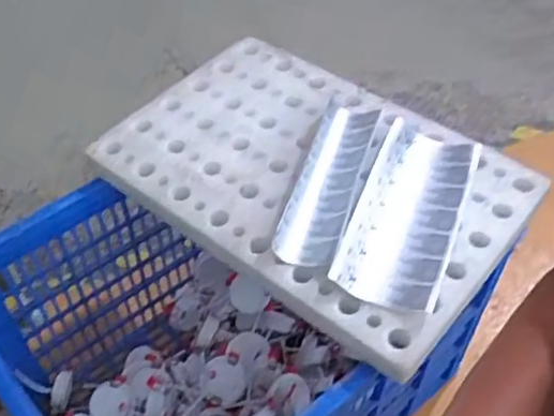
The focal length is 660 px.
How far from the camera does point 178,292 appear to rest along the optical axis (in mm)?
1239

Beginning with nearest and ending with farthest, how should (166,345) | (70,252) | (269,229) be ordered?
(269,229), (70,252), (166,345)

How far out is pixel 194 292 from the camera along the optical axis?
125.2cm

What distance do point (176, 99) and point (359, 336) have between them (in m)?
0.48

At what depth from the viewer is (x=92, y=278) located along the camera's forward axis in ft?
3.47

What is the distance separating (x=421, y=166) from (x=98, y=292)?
0.56 meters

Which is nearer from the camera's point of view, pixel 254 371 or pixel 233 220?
pixel 233 220

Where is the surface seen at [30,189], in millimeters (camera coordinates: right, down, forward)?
(-582, -44, 1544)

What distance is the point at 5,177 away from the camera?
150.0 centimetres

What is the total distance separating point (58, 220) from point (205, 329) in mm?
337

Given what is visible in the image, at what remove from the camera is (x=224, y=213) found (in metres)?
0.87

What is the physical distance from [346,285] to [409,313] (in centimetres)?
7.9

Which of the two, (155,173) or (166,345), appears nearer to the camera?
(155,173)

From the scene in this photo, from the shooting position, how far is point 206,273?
124.3 centimetres

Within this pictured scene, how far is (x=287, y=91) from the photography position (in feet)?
3.43

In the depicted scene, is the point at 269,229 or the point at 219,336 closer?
the point at 269,229

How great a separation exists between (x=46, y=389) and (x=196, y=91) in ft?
1.82

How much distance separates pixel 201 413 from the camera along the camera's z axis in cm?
101.3

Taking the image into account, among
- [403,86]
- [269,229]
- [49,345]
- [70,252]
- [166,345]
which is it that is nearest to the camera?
[269,229]

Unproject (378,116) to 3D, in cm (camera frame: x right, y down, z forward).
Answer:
(15.3, -13.7, 98.5)

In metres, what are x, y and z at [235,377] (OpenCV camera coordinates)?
(-0.068, 0.274, 1.059)

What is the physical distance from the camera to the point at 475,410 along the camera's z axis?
0.34 meters

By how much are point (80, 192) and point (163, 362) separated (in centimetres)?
33.7
